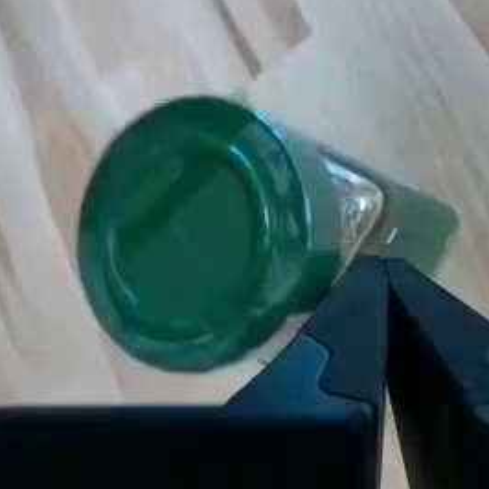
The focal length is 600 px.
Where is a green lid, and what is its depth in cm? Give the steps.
Pixel: (203, 256)
Edges: (97, 317), (290, 152)
Size in pixels = √((290 − 97)² + (317 − 152)²) = 254 px
Real size ≈ 4.1 cm
Depth = focal length × real size / size in pixels = 600 × 4.1 / 254 = 9.7 cm
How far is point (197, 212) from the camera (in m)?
0.091
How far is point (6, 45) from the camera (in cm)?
27.0
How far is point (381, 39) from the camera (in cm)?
20.1
